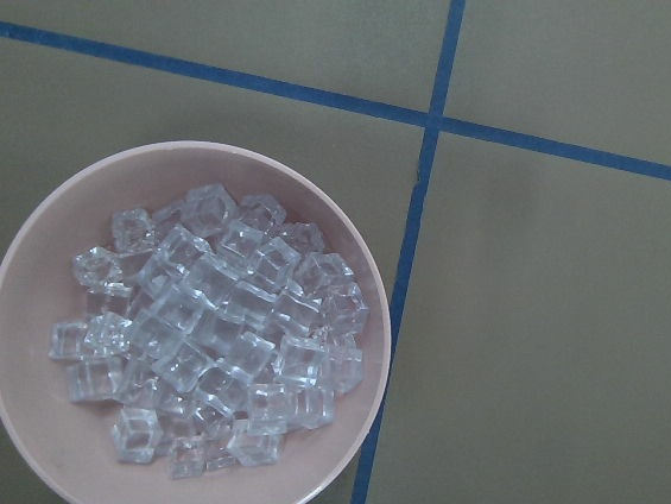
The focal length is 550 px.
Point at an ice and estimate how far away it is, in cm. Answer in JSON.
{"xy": [138, 433], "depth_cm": 32.1}
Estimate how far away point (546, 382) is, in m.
0.388
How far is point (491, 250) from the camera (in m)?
0.384
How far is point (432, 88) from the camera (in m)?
0.380
